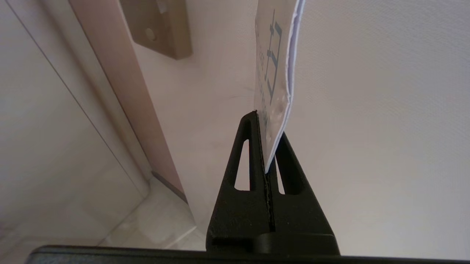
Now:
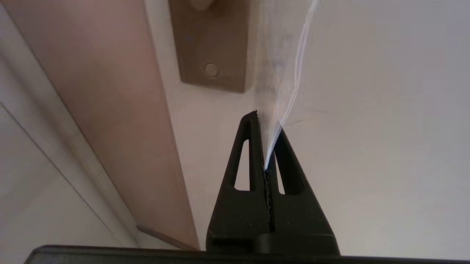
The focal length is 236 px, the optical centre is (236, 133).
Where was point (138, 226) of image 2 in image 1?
[153, 171]
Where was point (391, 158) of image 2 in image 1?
[303, 146]
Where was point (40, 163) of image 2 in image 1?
[63, 97]
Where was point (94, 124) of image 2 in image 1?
[111, 72]
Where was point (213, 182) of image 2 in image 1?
[179, 138]
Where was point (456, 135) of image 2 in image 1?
[350, 133]
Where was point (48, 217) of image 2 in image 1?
[68, 141]
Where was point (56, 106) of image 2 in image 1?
[82, 51]
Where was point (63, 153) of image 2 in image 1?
[83, 92]
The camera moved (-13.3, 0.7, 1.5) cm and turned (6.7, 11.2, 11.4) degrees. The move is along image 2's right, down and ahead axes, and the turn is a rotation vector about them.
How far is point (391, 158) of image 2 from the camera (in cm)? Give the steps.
Same point in image 1: (303, 146)
Lens distortion: small
Corrected for the turn = (303, 146) rotated by (-6.7, -11.2, -11.4) degrees = (260, 164)
Parallax in x = 260 − 391 = -131 px
Pixels from centre = 260 − 236 = 24 px
Depth = (focal length × move right − pixels from centre × move ahead) / parallax = (236 × (-13.3) − 24 × 1.5) / (-131) = (-3138.8 − 36) / (-131) = -3174.8 / (-131) = 24.2 cm
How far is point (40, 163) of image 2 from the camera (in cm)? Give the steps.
Same point in image 1: (63, 97)
Lens distortion: small
Corrected for the turn = (63, 97) rotated by (-6.7, -11.2, -11.4) degrees = (-22, 167)
Parallax in x = -22 − 40 = -62 px
Pixels from centre = -22 − 236 = -258 px
Depth = (focal length × move right − pixels from centre × move ahead) / parallax = (236 × (-13.3) − (-258) × 1.5) / (-62) = (-3138.8 − (-387)) / (-62) = -2751.8 / (-62) = 44.4 cm
